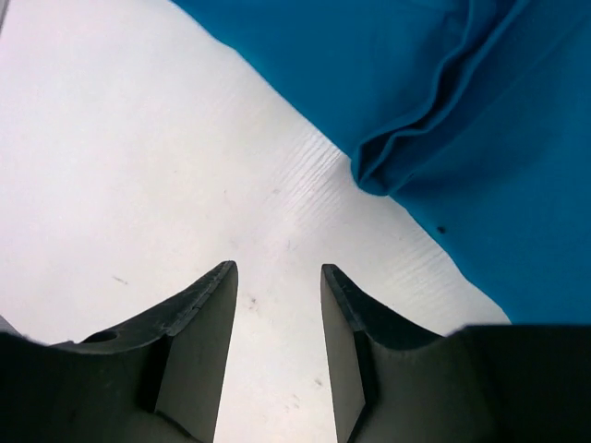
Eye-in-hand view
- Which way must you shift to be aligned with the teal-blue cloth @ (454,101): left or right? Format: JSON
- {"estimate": "right"}
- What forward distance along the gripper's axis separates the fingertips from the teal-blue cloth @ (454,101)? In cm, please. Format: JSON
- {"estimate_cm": 8}
